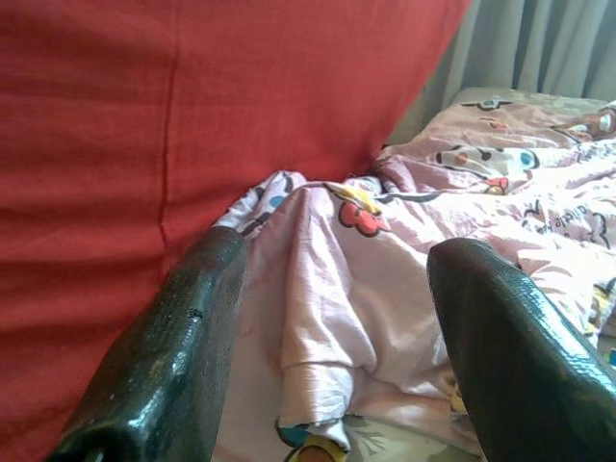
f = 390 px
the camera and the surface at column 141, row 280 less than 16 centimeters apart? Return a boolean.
False
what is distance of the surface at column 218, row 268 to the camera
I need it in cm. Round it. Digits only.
8
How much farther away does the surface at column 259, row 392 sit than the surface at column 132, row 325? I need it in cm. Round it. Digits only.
27
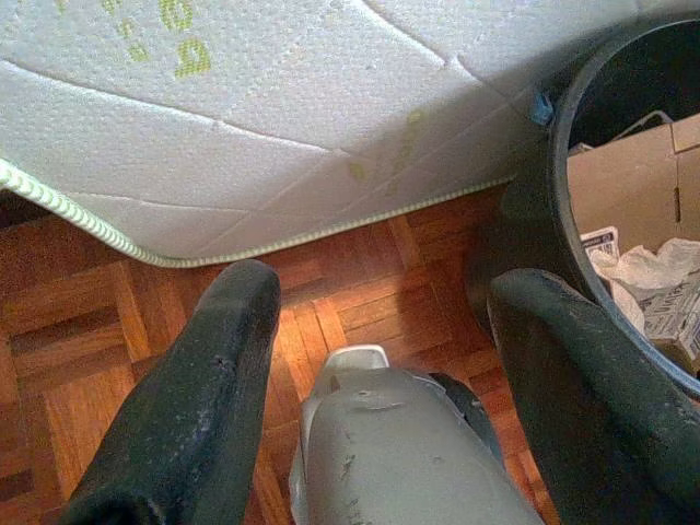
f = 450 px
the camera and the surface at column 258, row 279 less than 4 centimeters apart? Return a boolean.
False
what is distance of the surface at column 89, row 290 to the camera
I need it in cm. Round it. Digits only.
53
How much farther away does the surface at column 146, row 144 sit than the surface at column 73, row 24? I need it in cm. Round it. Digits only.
9
